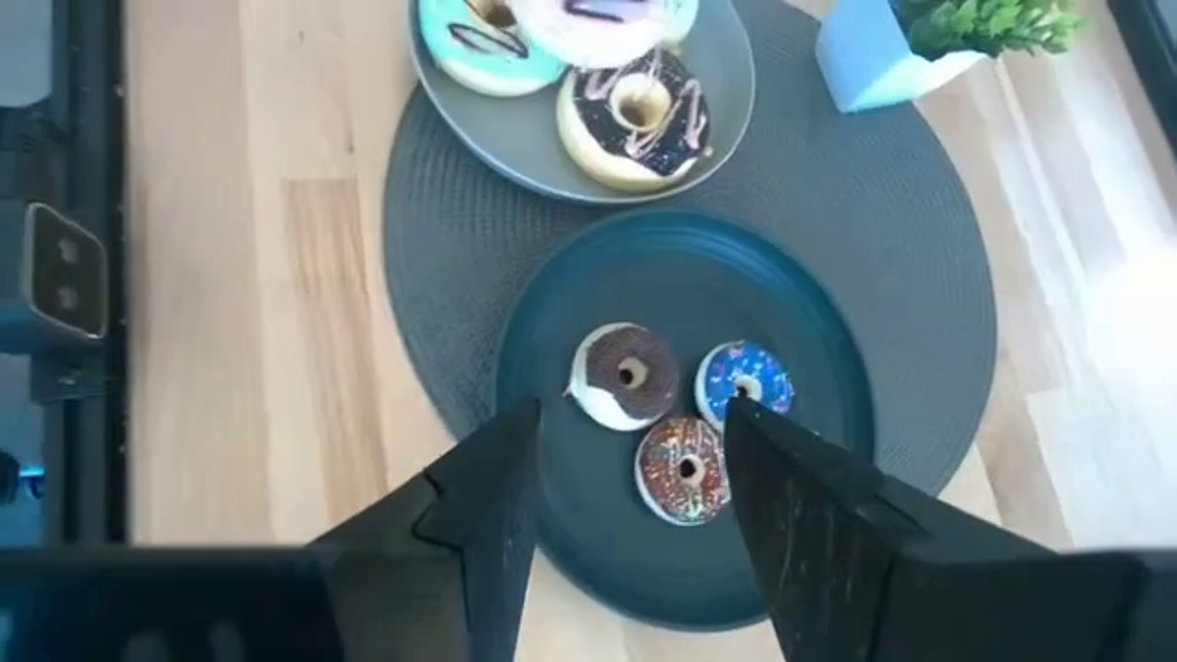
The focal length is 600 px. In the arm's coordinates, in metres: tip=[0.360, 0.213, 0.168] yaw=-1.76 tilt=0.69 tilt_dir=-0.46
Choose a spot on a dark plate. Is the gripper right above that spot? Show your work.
Dark plate: at (552, 534)
Going straight down, the gripper lands at: (528, 484)
Offset right in the picture ≈ 0.009 m
Offset up in the picture ≈ -0.022 m
Picture right, in the arm's axes = (cos(yaw), sin(yaw)) = (cos(-1.76), sin(-1.76)) = (-0.188, -0.982)
Picture up, in the arm's axes = (-sin(yaw), cos(yaw)) = (0.982, -0.188)
Move = offset right × picture right + offset up × picture up = 0.009 × (-0.188, -0.982) + (-0.022) × (0.982, -0.188) = (-0.023, -0.005) m
Goal = tip + move = (0.360, 0.213) + (-0.023, -0.005) = (0.337, 0.208) m
Length of the move = √((-0.023)² + (-0.005)²) = 0.024 m
Lined up (within 0.02 m)? 0.024 ≥ 0.02, so no
